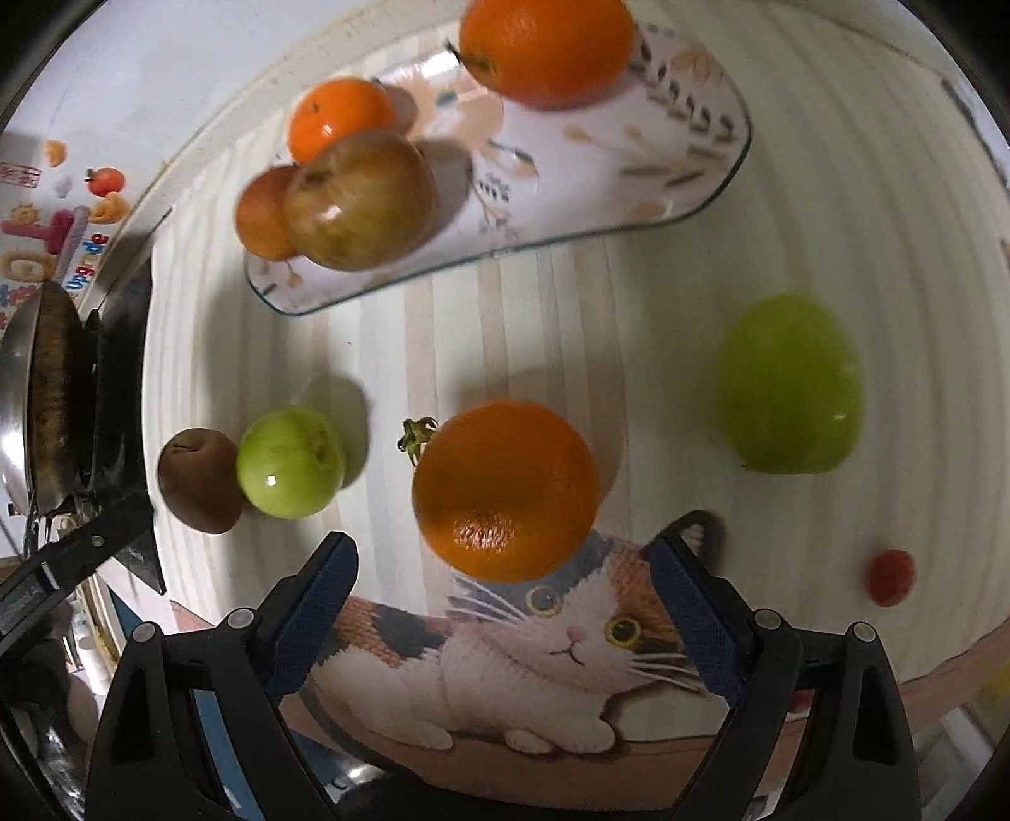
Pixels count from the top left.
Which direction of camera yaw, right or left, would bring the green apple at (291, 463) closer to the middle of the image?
left
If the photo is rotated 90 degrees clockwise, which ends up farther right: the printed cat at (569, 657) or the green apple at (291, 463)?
the green apple
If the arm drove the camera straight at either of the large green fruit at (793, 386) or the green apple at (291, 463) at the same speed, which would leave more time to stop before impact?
the green apple
